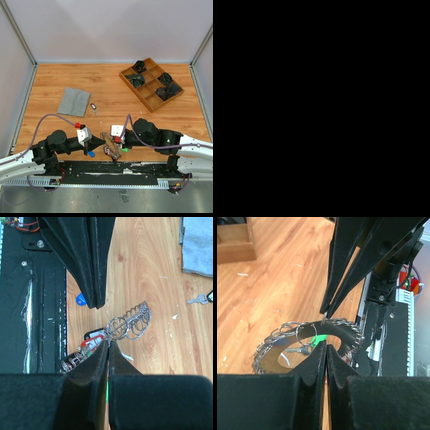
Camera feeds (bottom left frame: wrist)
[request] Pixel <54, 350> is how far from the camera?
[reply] ~319 millimeters.
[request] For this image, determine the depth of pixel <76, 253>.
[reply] ~111 millimeters.
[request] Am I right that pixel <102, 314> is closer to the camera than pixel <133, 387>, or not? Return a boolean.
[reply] False
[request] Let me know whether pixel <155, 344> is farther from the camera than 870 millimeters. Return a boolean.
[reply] False
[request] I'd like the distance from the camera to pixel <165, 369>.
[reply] ~339 millimeters.
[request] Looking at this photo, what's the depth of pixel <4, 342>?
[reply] ~307 millimeters.
